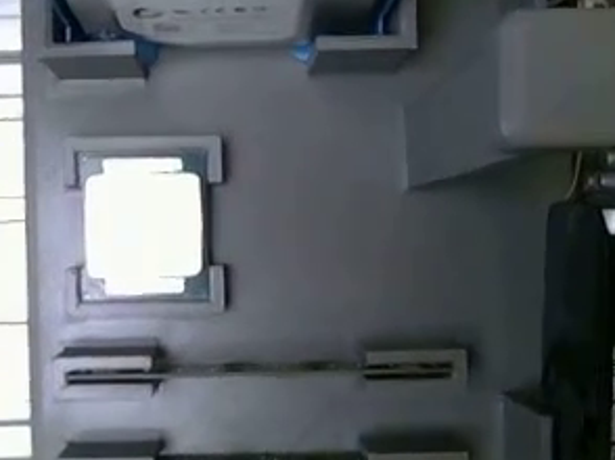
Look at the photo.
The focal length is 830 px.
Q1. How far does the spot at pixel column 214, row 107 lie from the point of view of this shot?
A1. 30.8 cm

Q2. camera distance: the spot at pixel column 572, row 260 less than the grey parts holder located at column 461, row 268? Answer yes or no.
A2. yes

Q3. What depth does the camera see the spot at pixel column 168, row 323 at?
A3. 30.4 cm

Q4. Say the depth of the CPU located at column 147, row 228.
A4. 29.2 cm

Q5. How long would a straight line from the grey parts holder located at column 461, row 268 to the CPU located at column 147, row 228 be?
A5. 11.7 cm

